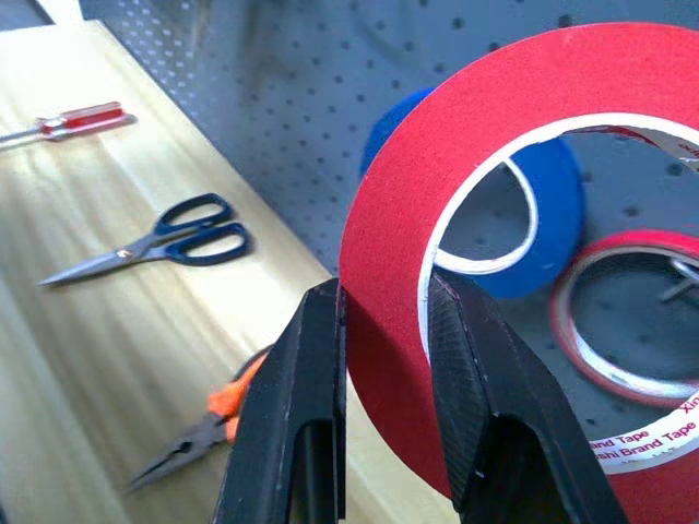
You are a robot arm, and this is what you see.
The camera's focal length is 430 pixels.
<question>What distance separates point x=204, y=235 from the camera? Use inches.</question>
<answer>16.2 in</answer>
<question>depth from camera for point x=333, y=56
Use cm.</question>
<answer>30.4 cm</answer>
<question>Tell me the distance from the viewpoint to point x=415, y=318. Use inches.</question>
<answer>3.6 in</answer>
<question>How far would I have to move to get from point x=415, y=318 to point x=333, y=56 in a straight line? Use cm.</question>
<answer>26.6 cm</answer>
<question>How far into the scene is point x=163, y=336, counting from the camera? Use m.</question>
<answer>0.352 m</answer>
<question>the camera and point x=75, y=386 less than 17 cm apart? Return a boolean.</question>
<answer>false</answer>
